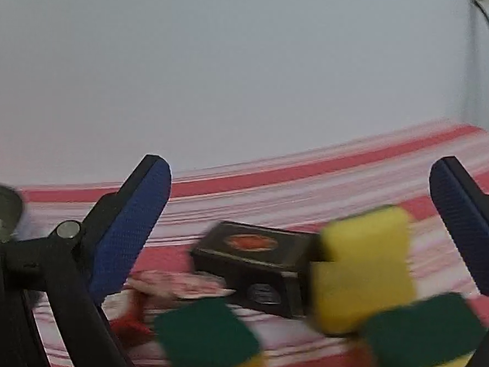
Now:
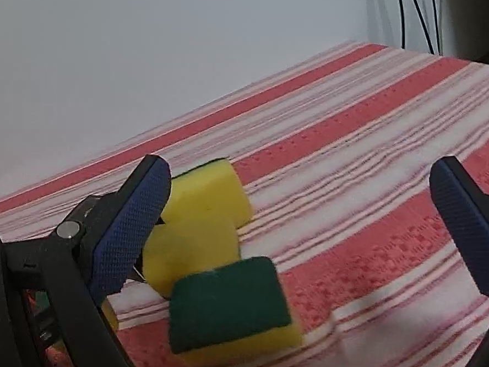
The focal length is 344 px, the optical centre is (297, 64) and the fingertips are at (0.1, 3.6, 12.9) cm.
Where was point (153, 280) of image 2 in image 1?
[323, 316]
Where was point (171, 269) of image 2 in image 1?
[351, 306]
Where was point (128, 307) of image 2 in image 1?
[277, 343]
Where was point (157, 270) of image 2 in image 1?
[333, 305]
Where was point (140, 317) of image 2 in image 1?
[292, 355]
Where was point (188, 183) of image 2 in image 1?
[364, 224]
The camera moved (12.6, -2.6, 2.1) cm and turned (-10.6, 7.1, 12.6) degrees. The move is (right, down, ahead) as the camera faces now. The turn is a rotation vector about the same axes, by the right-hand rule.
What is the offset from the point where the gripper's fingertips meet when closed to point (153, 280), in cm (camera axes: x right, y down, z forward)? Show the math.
In image 1: (323, 316)
Lens distortion: too large to triangulate
Depth by eye ≈ 18.1 cm
Right of the camera ≈ -9.6 cm
Down from the camera ≈ 14.4 cm
Offset = (right, down, depth) − fingertips = (-9.6, 14.4, 18.1) − (0.1, 3.6, 12.9) = (-9.7, 10.8, 5.2) cm
Between the fingers? no
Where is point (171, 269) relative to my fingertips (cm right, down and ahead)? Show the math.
In image 1: (351, 306)
Lens distortion: too large to triangulate
Depth by eye ≈ 18.5 cm
Right of the camera ≈ -8.3 cm
Down from the camera ≈ 13.5 cm
Offset = (right, down, depth) − fingertips = (-8.3, 13.5, 18.5) − (0.1, 3.6, 12.9) = (-8.4, 9.9, 5.6) cm
Between the fingers? no
